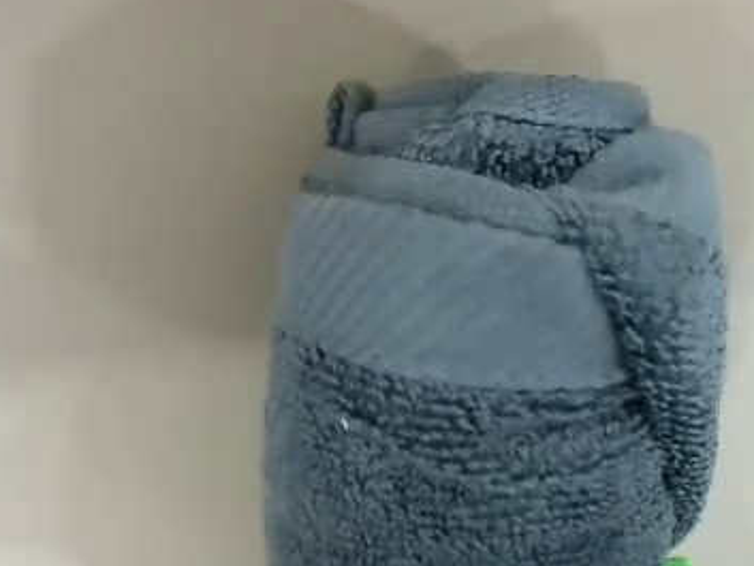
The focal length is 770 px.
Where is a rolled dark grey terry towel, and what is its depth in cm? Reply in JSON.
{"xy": [488, 496], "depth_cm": 11.3}
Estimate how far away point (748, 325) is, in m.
0.206
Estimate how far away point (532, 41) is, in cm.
16.5
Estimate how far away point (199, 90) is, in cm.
14.6
